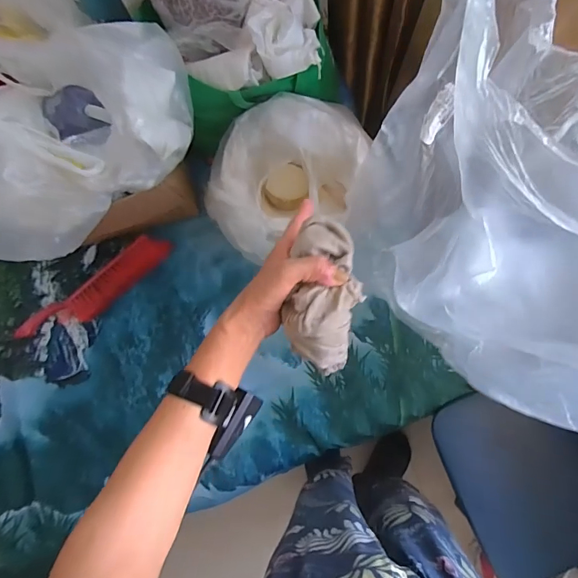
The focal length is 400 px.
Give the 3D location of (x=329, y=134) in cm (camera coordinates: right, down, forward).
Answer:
(8.5, -30.5, 79.2)

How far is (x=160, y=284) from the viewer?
39.50 inches

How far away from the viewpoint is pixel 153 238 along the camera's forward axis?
3.347ft

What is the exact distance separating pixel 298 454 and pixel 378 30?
3.466ft

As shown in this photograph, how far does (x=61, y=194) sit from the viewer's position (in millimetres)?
747

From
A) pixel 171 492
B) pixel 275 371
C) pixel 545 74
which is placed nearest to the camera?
pixel 545 74

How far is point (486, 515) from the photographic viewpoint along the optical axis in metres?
0.794

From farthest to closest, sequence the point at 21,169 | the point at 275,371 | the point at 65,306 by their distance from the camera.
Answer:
the point at 65,306 > the point at 275,371 > the point at 21,169

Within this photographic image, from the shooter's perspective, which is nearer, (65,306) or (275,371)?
(275,371)

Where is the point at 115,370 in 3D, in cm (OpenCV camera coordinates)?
(-39.1, 18.8, 96.6)

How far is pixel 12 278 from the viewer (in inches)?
42.10

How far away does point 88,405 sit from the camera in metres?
0.946

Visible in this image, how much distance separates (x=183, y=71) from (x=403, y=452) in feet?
3.755

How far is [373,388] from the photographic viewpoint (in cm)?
89.7

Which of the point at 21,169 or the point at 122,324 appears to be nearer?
the point at 21,169

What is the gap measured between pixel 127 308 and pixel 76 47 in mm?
536

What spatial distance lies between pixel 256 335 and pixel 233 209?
45.7 centimetres

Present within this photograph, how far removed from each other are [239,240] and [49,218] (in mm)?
335

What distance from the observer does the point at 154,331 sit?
97.4 centimetres

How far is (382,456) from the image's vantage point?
122.4cm

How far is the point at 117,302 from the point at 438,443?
0.808 metres

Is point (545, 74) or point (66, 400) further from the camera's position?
point (66, 400)

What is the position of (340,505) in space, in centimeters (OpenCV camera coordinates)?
(8.5, 34.4, 62.9)
